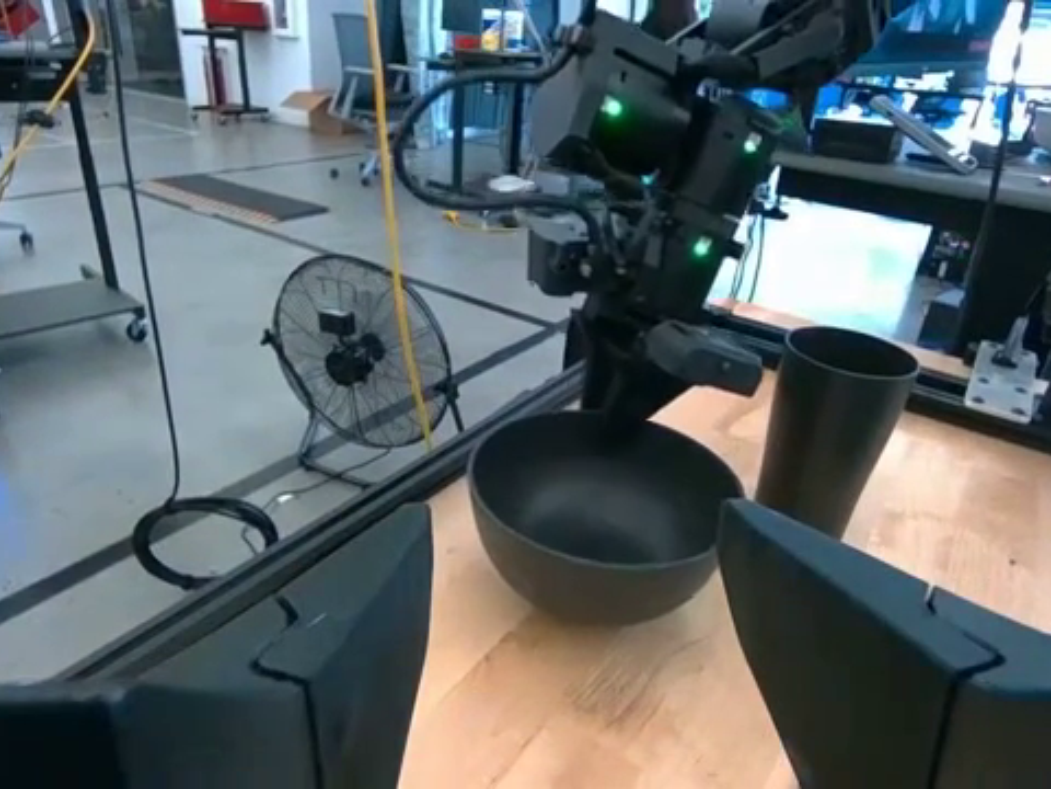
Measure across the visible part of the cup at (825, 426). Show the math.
True size: about 6.6 cm
Edge pixels: (774, 410), (884, 446)
Size in the image = sqrt((884 - 774)^2 + (446 - 410)^2) = 116 px
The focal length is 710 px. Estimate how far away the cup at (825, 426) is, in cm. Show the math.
Depth = focal length * true size / size in the image = 710 * 6.6 / 116 = 40.4 cm
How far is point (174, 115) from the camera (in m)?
6.748
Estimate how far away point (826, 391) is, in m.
0.409
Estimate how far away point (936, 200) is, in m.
0.965
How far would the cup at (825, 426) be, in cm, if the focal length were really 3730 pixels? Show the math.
Depth = focal length * true size / size in the image = 3730 * 6.6 / 116 = 212.2 cm
